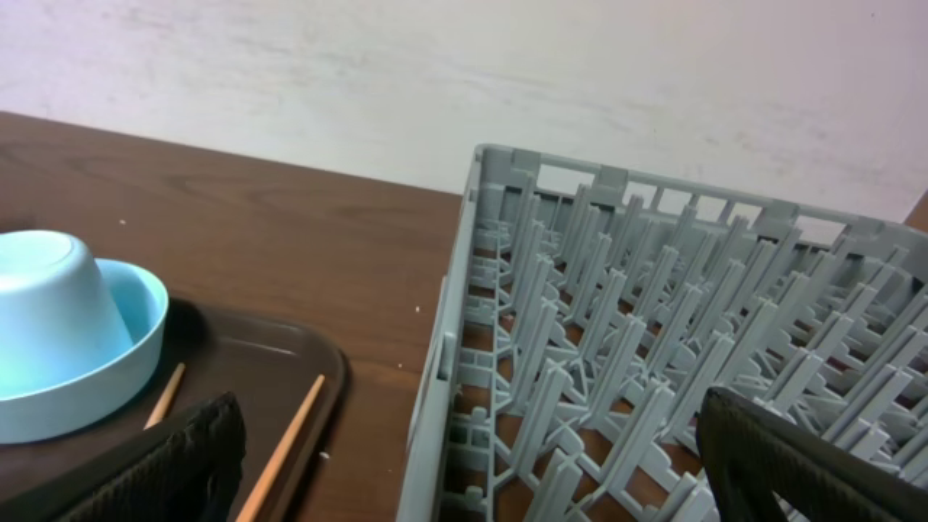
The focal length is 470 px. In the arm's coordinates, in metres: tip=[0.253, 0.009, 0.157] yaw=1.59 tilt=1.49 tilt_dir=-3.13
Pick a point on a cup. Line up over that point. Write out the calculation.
Cup: at (63, 326)
Where the gripper would land: below the picture
Gap right in the picture: about -0.189 m
Gap up in the picture: about 0.120 m
Picture right, in the arm's axes = (cos(yaw), sin(yaw)) = (cos(1.59), sin(1.59)) = (-0.019, 1.000)
Picture up, in the arm's axes = (-sin(yaw), cos(yaw)) = (-1.000, -0.019)
Move = gap right * picture right + gap up * picture up = -0.189 * (-0.019, 1.000) + 0.120 * (-1.000, -0.019) = (-0.116, -0.191) m
New position = tip + move = (0.253, 0.009) + (-0.116, -0.191) = (0.137, -0.182) m
Length of the move = sqrt((-0.116)^2 + (-0.191)^2) = 0.223 m
Lined up already (within 0.02 m)? 0.223 >= 0.02, so no
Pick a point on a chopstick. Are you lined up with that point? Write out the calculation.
Chopstick: at (258, 493)
Where the gripper would land: below the picture
Gap right in the picture: about -0.080 m
Gap up in the picture: about 0.082 m
Picture right, in the arm's axes = (cos(yaw), sin(yaw)) = (cos(1.59), sin(1.59)) = (-0.019, 1.000)
Picture up, in the arm's axes = (-sin(yaw), cos(yaw)) = (-1.000, -0.019)
Move = gap right * picture right + gap up * picture up = -0.080 * (-0.019, 1.000) + 0.082 * (-1.000, -0.019) = (-0.080, -0.082) m
New position = tip + move = (0.253, 0.009) + (-0.080, -0.082) = (0.173, -0.073) m
Length of the move = sqrt((-0.080)^2 + (-0.082)^2) = 0.115 m
Lined up (within 0.02 m)? 0.115 >= 0.02, so no
